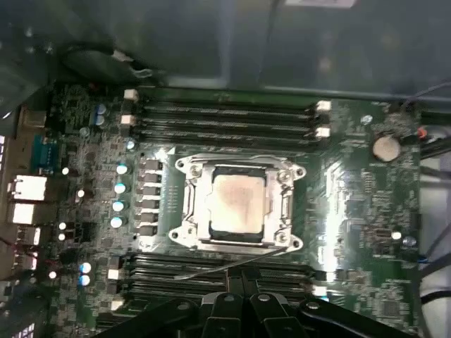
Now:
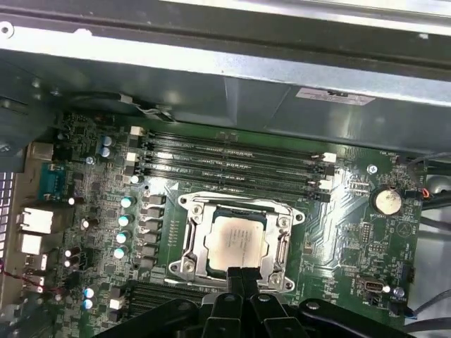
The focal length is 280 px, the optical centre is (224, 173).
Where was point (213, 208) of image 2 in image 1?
[212, 168]
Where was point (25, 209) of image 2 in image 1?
[17, 176]
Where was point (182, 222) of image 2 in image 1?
[181, 187]
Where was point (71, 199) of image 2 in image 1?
[65, 169]
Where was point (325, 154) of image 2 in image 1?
[318, 103]
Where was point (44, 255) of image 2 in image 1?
[37, 229]
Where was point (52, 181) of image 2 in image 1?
[45, 153]
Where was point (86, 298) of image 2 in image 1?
[82, 274]
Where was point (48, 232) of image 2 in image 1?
[42, 198]
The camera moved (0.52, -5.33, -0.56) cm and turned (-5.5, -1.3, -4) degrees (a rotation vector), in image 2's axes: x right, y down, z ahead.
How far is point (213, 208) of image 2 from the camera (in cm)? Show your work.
In image 1: (212, 168)
Lens distortion: small
With the camera's turn undone = (212, 168) rotated by (5.5, 1.3, 4) degrees = (220, 140)
Disparity in y = 140 − 208 = -68 px
Pixels from centre = 140 − 173 = -33 px
Depth = (focal length × move down − pixels from centre × move ahead) ÷ disparity = (280 × (-5.33) − (-33) × (-0.56)) ÷ (-68) = (-1492.4 − 18.48) ÷ (-68) = -1510.88 ÷ (-68) = 22.2 cm
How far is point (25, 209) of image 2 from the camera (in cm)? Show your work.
In image 1: (17, 176)
Lens distortion: small
With the camera's turn undone = (17, 176) rotated by (5.5, 1.3, 4) degrees = (27, 135)
Disparity in y = 135 − 209 = -74 px
Pixels from centre = 135 − 173 = -38 px
Depth = (focal length × move down − pixels from centre × move ahead) ÷ disparity = (280 × (-5.33) − (-38) × (-0.56)) ÷ (-74) = (-1492.4 − 21.28) ÷ (-74) = -1513.68 ÷ (-74) = 20.5 cm
